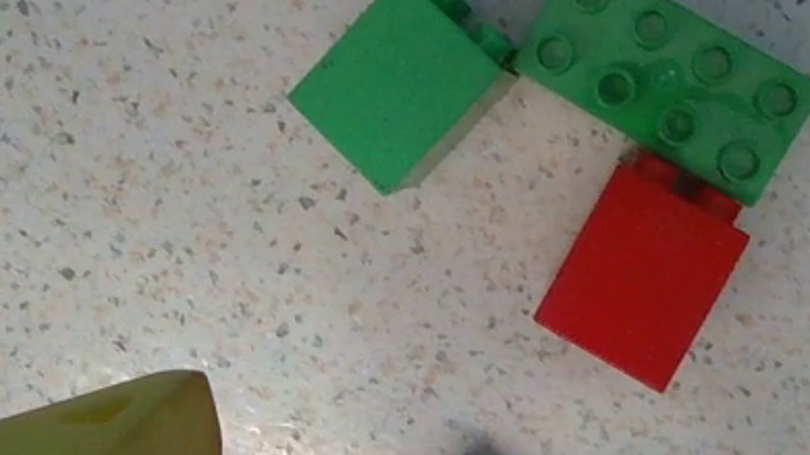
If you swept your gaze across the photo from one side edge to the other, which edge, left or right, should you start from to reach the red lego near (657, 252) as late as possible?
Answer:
Left.
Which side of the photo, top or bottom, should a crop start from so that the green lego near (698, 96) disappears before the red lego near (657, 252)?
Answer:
Top.
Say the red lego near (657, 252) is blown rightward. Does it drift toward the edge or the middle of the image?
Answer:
The edge.
